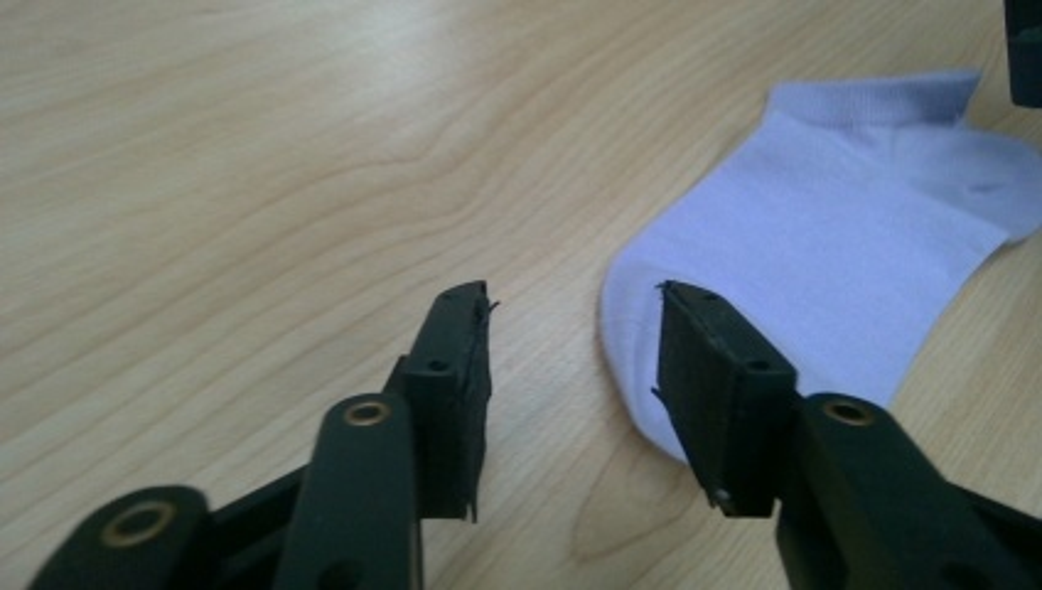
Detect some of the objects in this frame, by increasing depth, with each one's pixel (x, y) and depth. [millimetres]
- black plastic part: [893, 519], 63 mm
- black plastic part: [151, 537], 63 mm
- black plastic part: [355, 522], 63 mm
- black plastic part: [446, 379], 86 mm
- black plastic part: [728, 397], 89 mm
- light purple cloth: [851, 217], 178 mm

